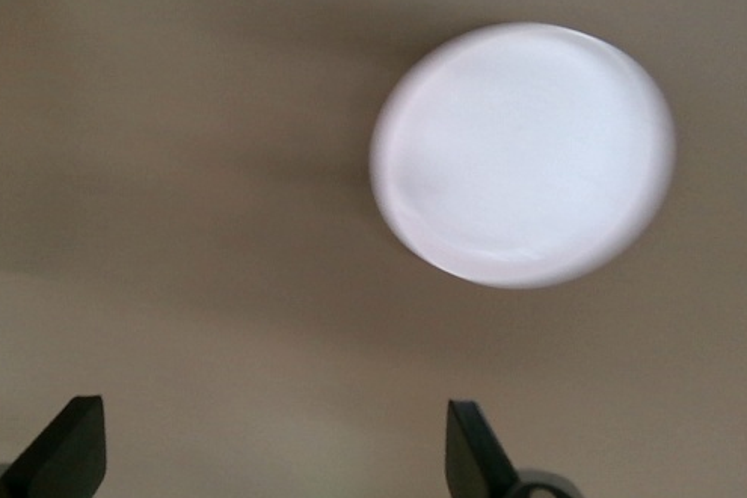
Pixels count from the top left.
Operator: How far is it from the fingertips to the pink plate at (x=522, y=154)? Tell me briefly.
Robot: 30.2 centimetres from the fingertips.
